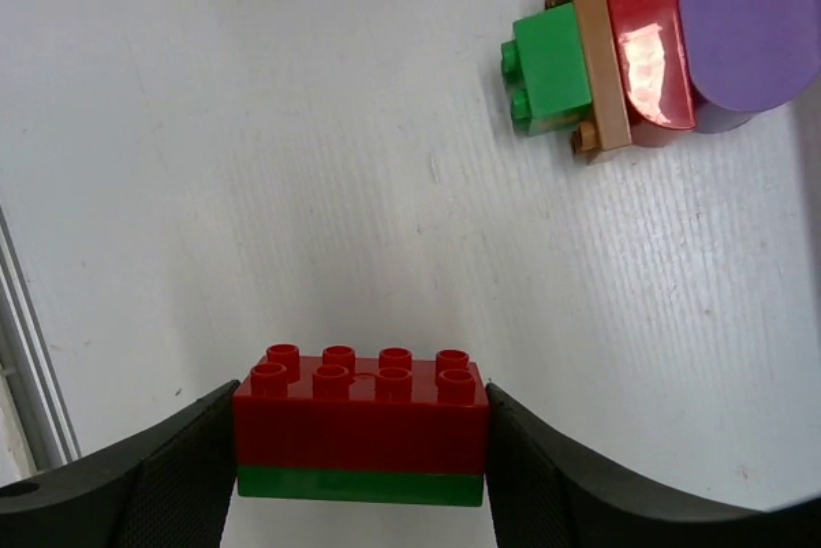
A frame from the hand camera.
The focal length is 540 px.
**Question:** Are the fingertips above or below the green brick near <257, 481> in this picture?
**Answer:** Above.

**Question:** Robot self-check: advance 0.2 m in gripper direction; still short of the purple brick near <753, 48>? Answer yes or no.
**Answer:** No.

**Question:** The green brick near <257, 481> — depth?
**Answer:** 0.133 m.

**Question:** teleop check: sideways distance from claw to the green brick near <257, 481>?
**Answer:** 0.025 m to the left.

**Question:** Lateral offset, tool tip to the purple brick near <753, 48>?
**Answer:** 0.116 m to the right.

